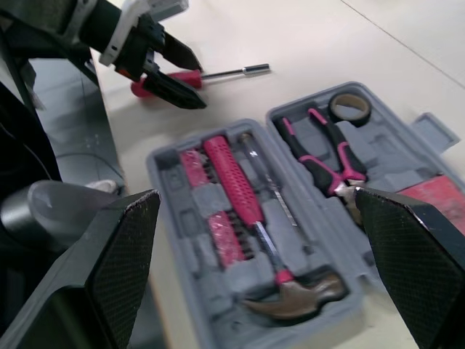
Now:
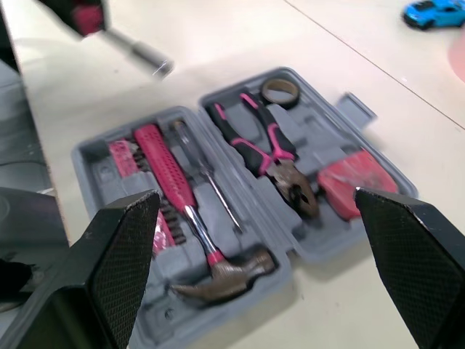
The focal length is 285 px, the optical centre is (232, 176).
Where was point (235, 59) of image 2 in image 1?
[302, 71]
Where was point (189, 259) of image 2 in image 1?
[258, 275]
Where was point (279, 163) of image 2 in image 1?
[348, 184]
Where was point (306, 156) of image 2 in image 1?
[378, 178]
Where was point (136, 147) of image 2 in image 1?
[205, 158]
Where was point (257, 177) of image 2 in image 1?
[326, 197]
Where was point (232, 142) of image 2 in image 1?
[301, 159]
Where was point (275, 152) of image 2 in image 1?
[344, 171]
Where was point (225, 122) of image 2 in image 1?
[293, 137]
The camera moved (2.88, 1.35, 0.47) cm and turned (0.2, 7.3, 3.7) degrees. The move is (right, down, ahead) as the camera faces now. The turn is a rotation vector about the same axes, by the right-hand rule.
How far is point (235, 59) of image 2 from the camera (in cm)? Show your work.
Match in image 1: (302, 71)
Lens distortion: small
Without the rotation = (302, 71) rotated by (-0.2, -7.3, -3.7) degrees = (258, 71)
Shift in x = 258 - 235 = 23 px
Pixels from centre = 258 - 232 = 26 px
Depth = (focal length · move right - pixels from centre · move ahead) / shift = (285 · 2.88 - 26 · 0.47) / 23 = (820.8 - 12.22) / 23 = 808.58 / 23 = 35.2 cm
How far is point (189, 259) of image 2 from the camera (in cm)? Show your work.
Match in image 1: (258, 275)
Lens distortion: small
Without the rotation = (258, 275) rotated by (-0.2, -7.3, -3.7) degrees = (228, 275)
Shift in x = 228 - 189 = 39 px
Pixels from centre = 228 - 232 = -4 px
Depth = (focal length · move right - pixels from centre · move ahead) / shift = (285 · 2.88 - (-4) · 0.47) / 39 = (820.8 - (-1.88)) / 39 = 822.68 / 39 = 21.1 cm
